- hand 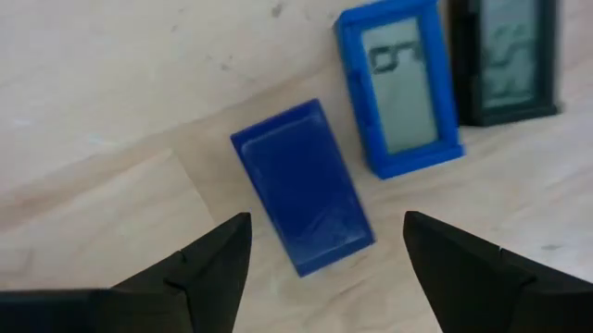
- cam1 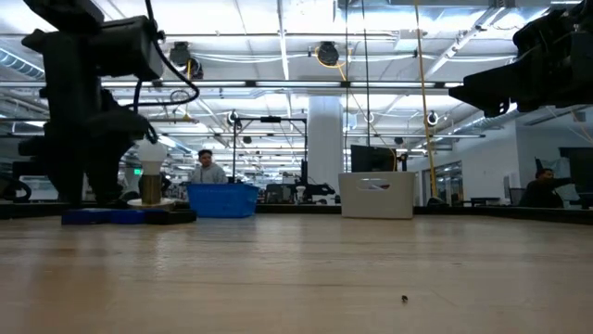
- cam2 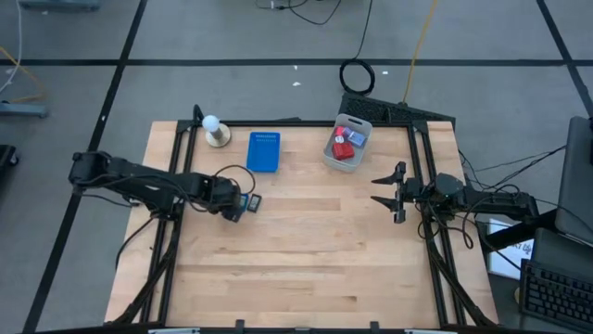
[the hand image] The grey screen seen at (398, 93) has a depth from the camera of 12.1 cm.
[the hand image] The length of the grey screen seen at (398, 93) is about 5.0 cm.
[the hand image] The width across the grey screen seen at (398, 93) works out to 2.2 cm.
